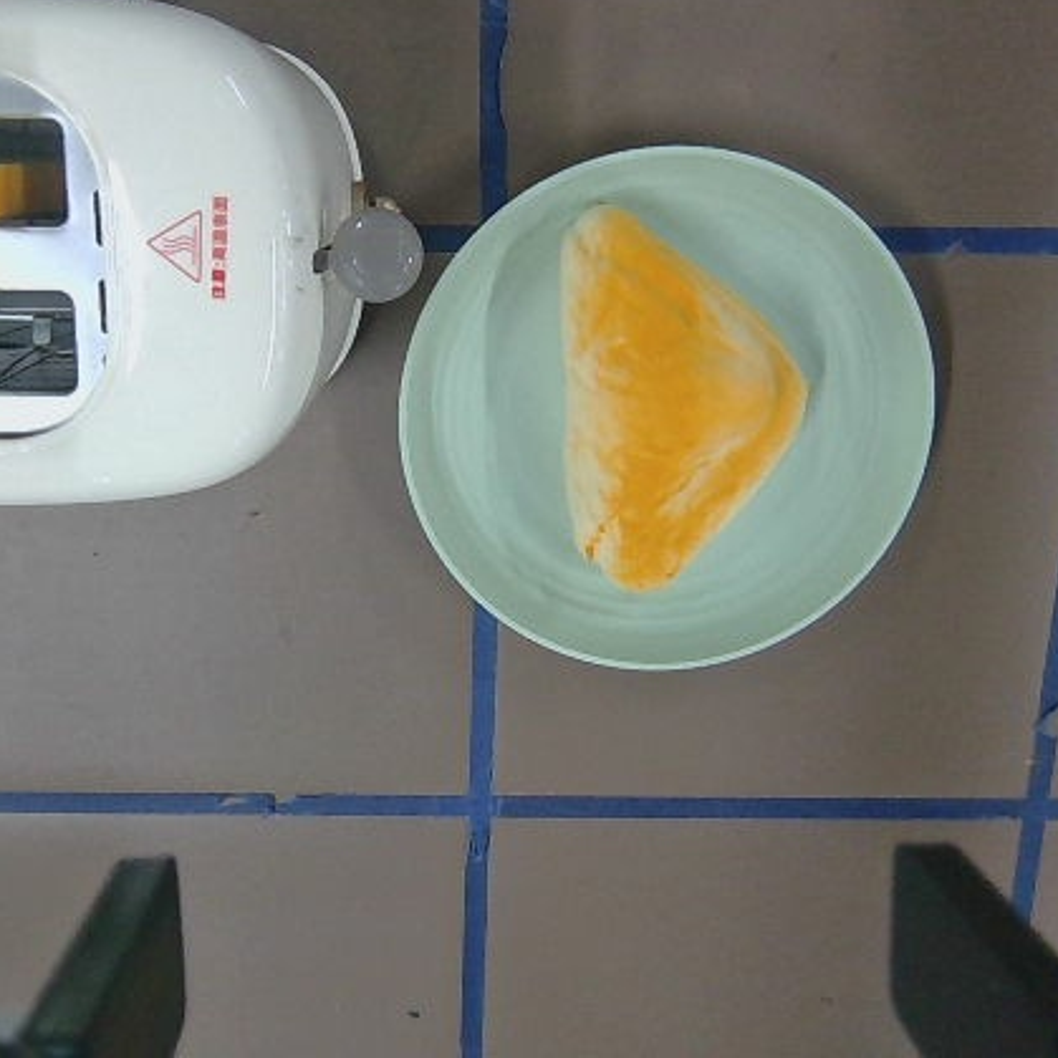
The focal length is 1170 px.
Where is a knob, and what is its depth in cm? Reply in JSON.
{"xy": [380, 251], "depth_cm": 30.7}
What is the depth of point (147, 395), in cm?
29.8
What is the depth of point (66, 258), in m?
0.294
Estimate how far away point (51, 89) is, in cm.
28.0
